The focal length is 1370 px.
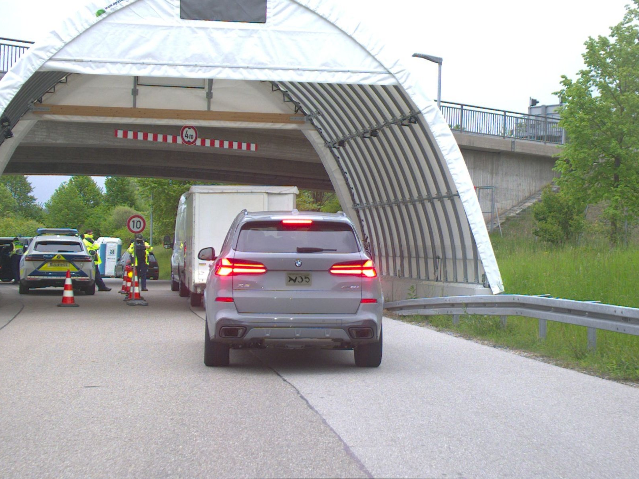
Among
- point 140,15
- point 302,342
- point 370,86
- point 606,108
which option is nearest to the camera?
point 302,342

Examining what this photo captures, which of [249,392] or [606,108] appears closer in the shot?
[249,392]

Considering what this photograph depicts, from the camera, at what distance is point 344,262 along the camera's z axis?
47.2ft

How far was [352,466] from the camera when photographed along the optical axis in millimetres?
8845

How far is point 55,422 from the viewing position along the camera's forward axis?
10.7m

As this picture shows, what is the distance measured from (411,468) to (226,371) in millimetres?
6193

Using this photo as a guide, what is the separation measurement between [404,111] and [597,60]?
954 cm

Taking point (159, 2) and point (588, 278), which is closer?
point (588, 278)

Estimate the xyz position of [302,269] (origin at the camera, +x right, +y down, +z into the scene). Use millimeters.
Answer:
(-179, 311, 14315)

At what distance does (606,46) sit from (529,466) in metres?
28.6

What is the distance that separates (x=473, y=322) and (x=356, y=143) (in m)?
11.7

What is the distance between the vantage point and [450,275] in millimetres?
29882

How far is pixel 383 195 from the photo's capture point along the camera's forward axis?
112 ft

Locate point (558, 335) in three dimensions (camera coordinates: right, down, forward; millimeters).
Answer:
(3325, 1335, 19018)

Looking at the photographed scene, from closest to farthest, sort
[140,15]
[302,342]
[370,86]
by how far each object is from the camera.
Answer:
[302,342]
[140,15]
[370,86]

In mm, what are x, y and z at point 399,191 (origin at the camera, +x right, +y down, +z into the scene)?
(1886, -1137, 32411)

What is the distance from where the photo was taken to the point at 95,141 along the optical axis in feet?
153

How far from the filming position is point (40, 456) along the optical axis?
9.19 meters

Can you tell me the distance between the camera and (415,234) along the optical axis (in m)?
32.3

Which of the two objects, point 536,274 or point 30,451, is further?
point 536,274

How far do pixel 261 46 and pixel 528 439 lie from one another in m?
16.5

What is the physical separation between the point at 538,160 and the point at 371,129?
2672cm

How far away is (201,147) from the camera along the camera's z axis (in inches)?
2160
